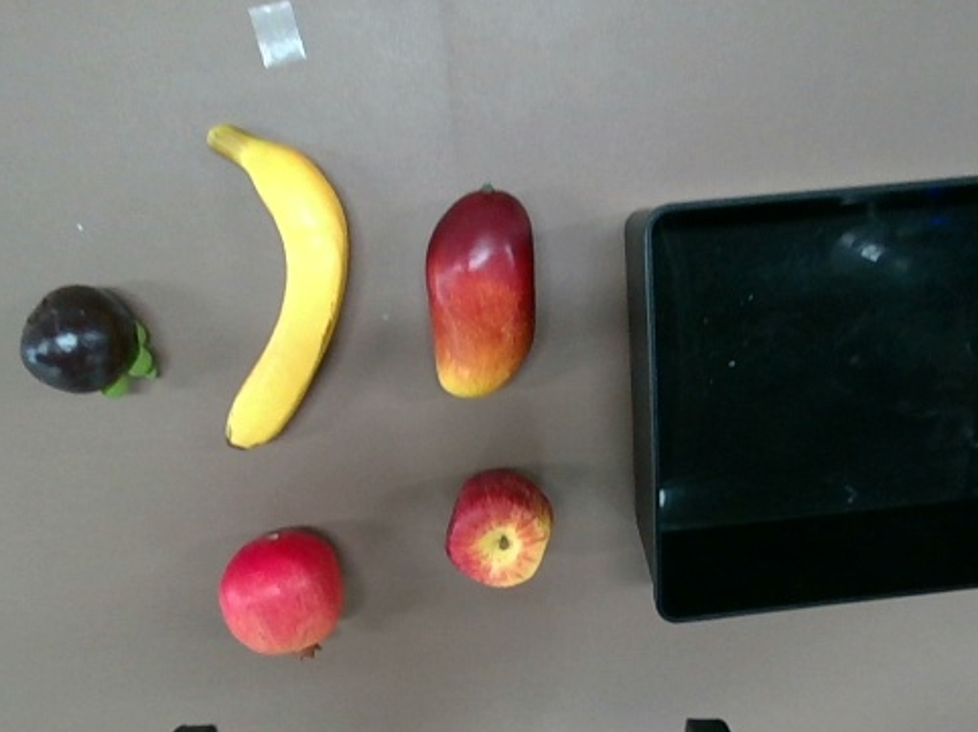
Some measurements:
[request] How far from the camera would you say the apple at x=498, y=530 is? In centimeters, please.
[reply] 48.6 centimeters
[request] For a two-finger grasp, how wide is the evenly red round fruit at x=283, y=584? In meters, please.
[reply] 0.075 meters
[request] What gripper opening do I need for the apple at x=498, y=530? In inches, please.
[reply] 2.5 inches
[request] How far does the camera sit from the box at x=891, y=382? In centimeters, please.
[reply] 52.9 centimeters
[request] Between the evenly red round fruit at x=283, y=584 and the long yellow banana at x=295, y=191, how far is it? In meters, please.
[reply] 0.235 meters
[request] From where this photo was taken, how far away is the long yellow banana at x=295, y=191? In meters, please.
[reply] 0.440 meters
